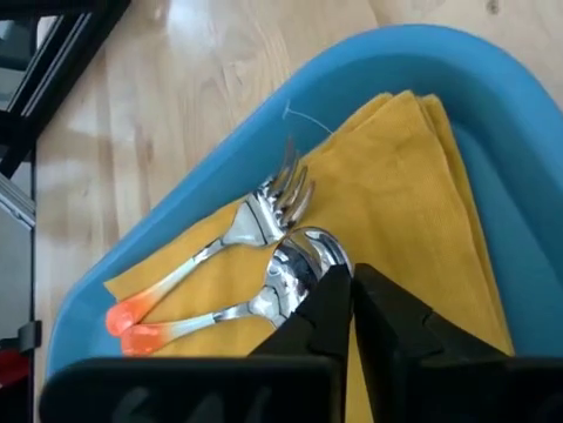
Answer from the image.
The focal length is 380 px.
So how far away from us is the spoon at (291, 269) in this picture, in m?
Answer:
Around 0.134 meters
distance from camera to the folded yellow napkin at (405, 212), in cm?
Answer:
Around 11.3 centimeters
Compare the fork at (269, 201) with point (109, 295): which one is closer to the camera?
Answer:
The fork at (269, 201)
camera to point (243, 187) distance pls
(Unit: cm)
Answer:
Around 18.2 centimeters
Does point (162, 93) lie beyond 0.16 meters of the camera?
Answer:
Yes
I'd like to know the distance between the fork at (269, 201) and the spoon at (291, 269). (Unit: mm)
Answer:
Around 36 millimeters
